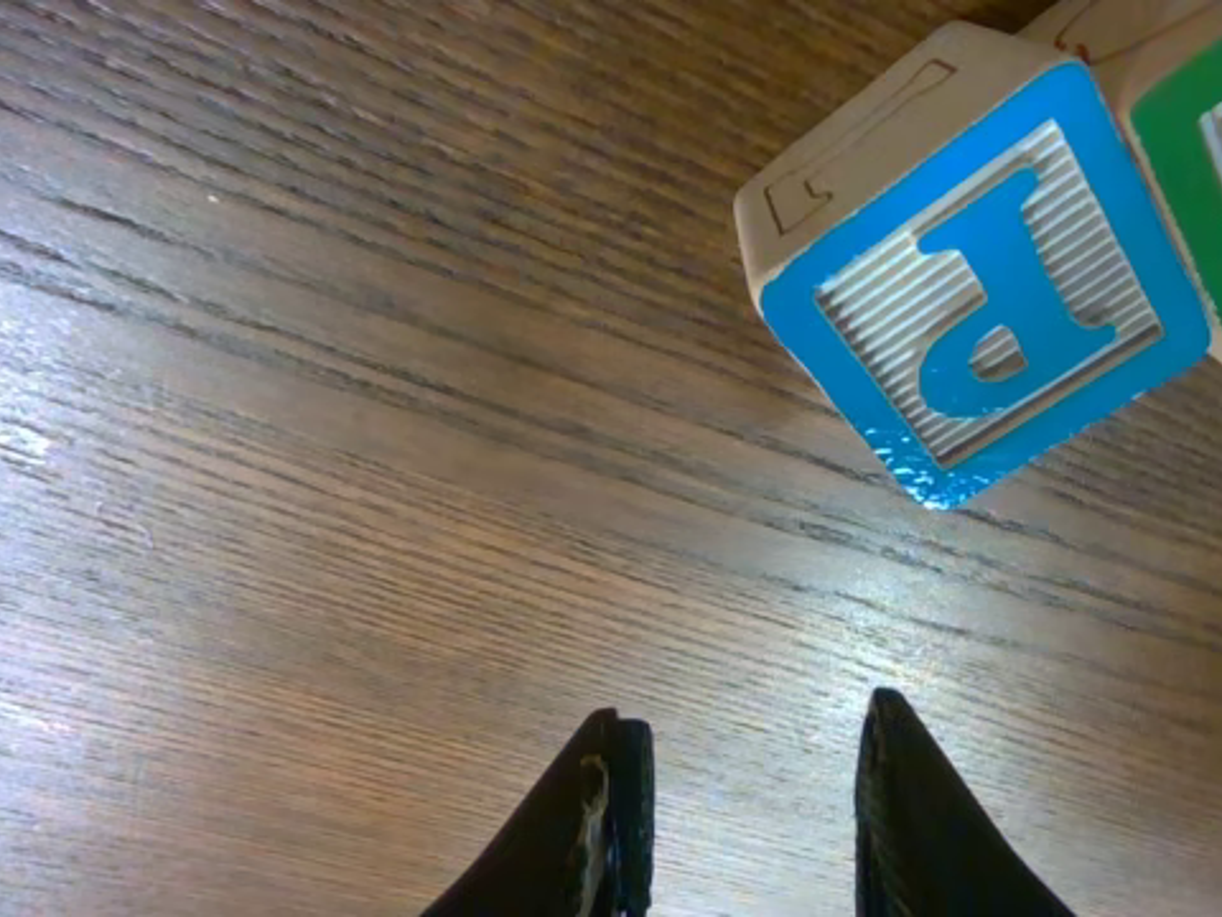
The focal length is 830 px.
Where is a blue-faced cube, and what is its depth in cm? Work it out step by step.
Pixel: (973, 294)
Opposite edges: (797, 358), (1131, 158)
Apparent size = √((1131 - 797)² + (358 - 158)²) = 389 px
Physical size ≈ 3.0 cm
Depth = focal length × physical size / apparent size = 830 × 3.0 / 389 = 6.4 cm
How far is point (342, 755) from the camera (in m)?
0.140
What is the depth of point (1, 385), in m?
0.102
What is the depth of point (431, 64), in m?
0.085
